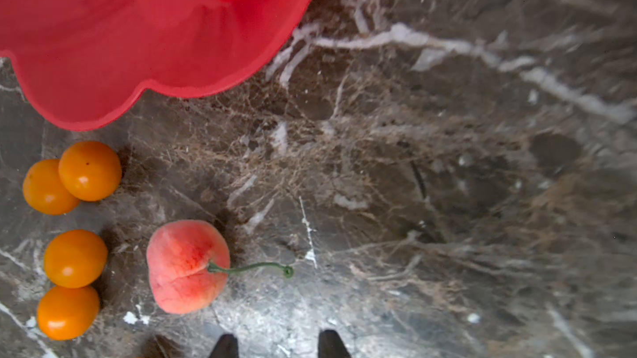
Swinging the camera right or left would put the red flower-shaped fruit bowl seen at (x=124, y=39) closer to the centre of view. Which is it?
Left
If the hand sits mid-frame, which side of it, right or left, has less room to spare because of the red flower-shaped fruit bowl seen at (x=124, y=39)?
Left
